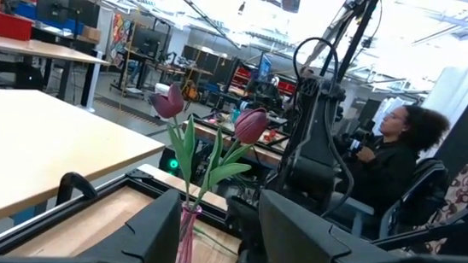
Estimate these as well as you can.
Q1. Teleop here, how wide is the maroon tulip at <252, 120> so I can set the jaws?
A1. ~4.2 centimeters.

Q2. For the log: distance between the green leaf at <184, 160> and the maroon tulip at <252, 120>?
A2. ~13.1 centimeters.

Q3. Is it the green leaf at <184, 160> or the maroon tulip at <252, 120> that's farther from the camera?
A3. The green leaf.

